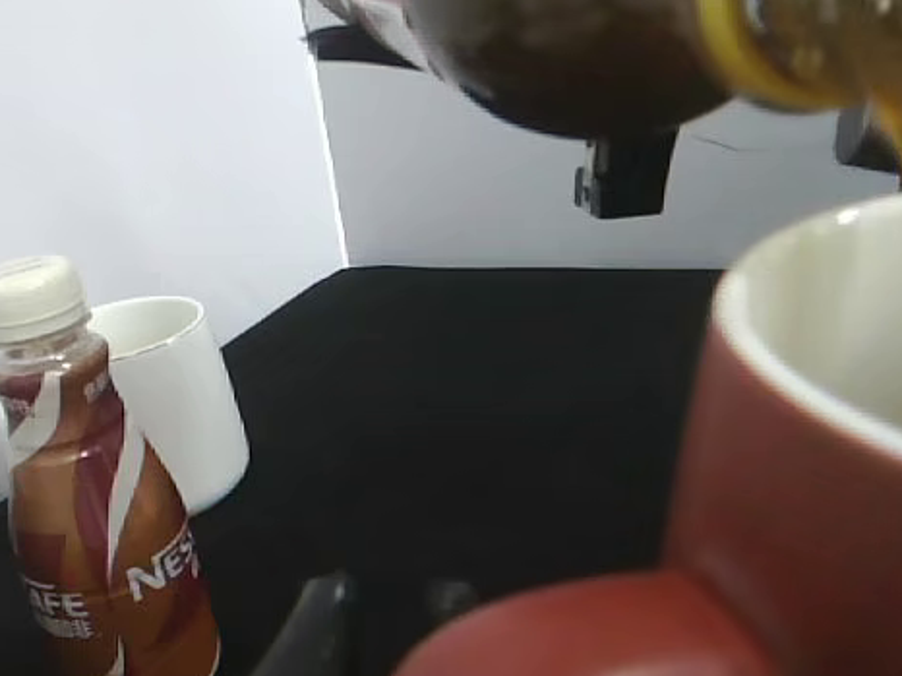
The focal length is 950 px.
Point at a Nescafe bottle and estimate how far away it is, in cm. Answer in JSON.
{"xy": [105, 551], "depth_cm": 30.8}
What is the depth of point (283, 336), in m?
0.67
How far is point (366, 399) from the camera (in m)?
0.55
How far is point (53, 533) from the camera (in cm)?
30.6
